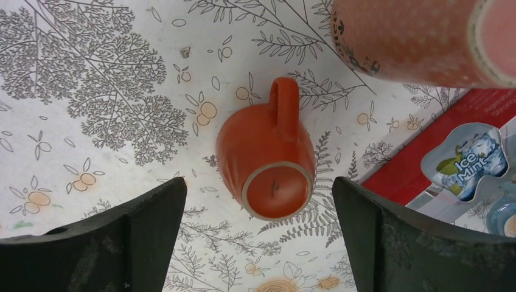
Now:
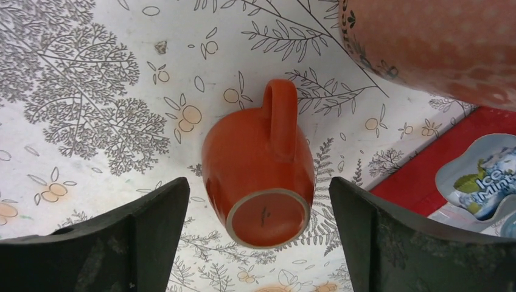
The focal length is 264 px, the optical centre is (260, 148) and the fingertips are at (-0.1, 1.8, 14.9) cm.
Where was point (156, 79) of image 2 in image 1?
[179, 79]
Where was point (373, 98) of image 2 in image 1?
[363, 96]
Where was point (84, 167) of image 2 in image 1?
[113, 158]
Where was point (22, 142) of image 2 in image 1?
[62, 135]
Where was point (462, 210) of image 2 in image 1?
[445, 191]
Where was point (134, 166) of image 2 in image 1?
[156, 157]
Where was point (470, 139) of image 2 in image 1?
[448, 129]
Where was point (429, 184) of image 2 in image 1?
[415, 170]
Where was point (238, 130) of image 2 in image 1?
[248, 121]
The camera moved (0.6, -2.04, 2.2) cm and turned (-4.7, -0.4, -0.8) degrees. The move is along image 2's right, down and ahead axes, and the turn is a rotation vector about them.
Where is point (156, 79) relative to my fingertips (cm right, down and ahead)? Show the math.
Match in image 1: (179, 79)
Lens distortion: small
Corrected for the turn = (179, 79) rotated by (4.7, 0.4, 0.8) degrees = (180, 54)
Shift in y = 54 - 79 = -25 px
Pixels from centre = 54 - 148 = -94 px
Depth = (focal length × move down - pixels from centre × move ahead) / shift = (264 × (-2.04) - (-94) × 2.2) / (-25) = (-538.56 - (-206.8)) / (-25) = -331.76 / (-25) = 13.3 cm
Right of the camera = (x - centre x) × depth / focal length = (156 - 260) × 13.3 / 264 = -5.2 cm
Down from the camera = (y - centre y) × depth / focal length = (79 - 148) × 13.3 / 264 = -3.5 cm
From the fingertips = (right, down, depth) - fingertips = (-5.2, -3.5, 13.3) - (-0.1, 1.8, 14.9) = (-5.1, -5.3, -1.6) cm
If I closed now, would that point be between the fingertips? no
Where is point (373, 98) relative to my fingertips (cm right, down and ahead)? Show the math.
Match in image 1: (363, 96)
Lens distortion: small
Corrected for the turn = (363, 96) rotated by (4.7, 0.4, 0.8) degrees = (368, 74)
Shift in y = 74 - 98 = -24 px
Pixels from centre = 74 - 148 = -74 px
Depth = (focal length × move down - pixels from centre × move ahead) / shift = (264 × (-2.04) - (-74) × 2.2) / (-24) = (-538.56 - (-162.8)) / (-24) = -375.76 / (-24) = 15.7 cm
Right of the camera = (x - centre x) × depth / focal length = (373 - 260) × 15.7 / 264 = 6.7 cm
Down from the camera = (y - centre y) × depth / focal length = (98 - 148) × 15.7 / 264 = -3.0 cm
From the fingertips = (right, down, depth) - fingertips = (6.7, -3.0, 15.7) - (-0.1, 1.8, 14.9) = (6.8, -4.8, 0.8) cm
If I closed now, would that point be between the fingertips? no
